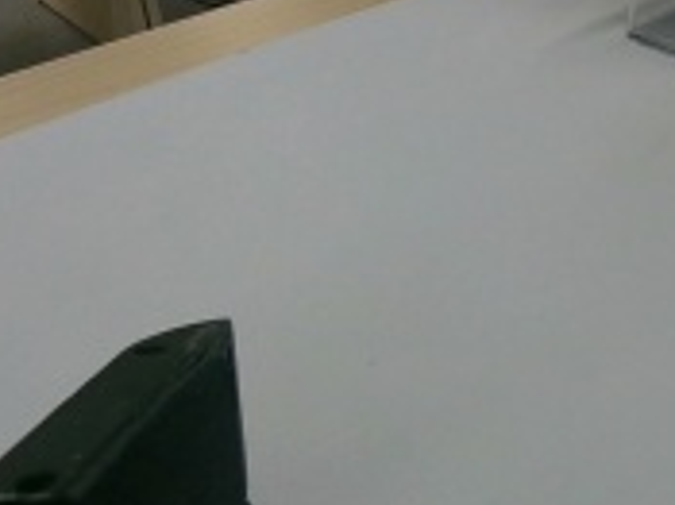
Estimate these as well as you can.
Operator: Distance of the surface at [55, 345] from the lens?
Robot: 28.3 centimeters
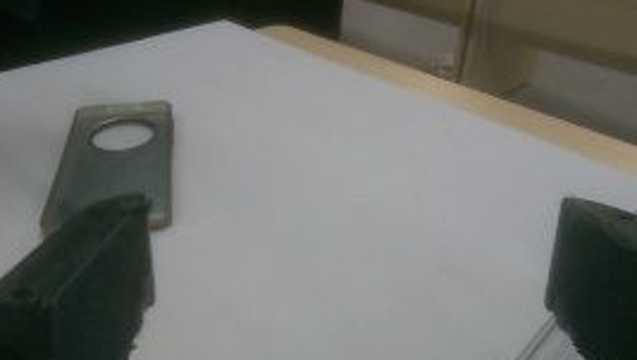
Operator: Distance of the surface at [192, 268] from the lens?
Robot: 29.3 centimeters
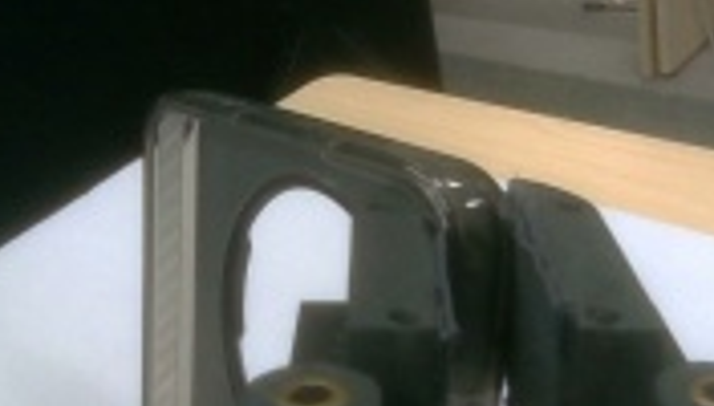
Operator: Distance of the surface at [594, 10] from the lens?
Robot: 216.2 centimeters
